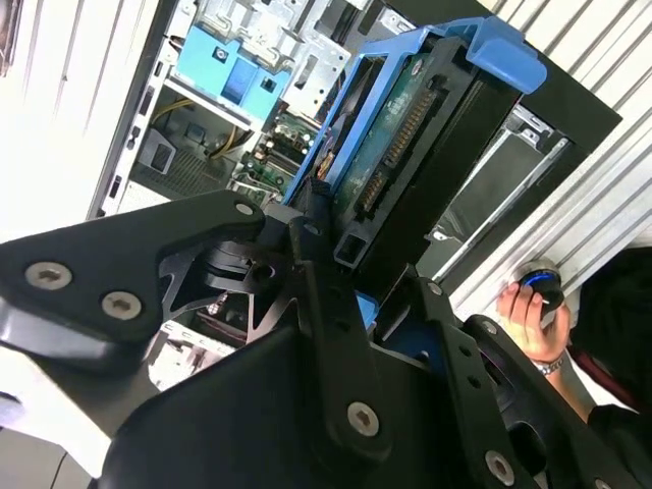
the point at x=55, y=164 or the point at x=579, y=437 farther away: The point at x=55, y=164
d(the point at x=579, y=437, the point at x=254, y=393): 0.075 m
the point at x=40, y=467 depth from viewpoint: 1.273 m
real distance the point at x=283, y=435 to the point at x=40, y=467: 1.655 m
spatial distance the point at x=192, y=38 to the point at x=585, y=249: 0.593 m
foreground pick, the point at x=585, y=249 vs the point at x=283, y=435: The point at x=283, y=435
